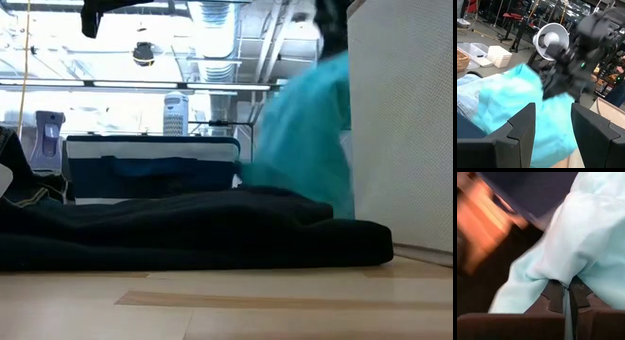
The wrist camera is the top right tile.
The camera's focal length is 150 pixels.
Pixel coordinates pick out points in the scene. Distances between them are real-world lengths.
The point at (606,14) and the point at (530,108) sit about 34 cm from each other.
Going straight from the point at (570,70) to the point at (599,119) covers 27 cm.
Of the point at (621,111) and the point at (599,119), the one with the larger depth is the point at (621,111).
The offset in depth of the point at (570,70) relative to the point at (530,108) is 25 cm.
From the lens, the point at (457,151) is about 3 cm away.
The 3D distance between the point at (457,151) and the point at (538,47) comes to 60 cm.
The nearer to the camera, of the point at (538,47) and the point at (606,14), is the point at (606,14).
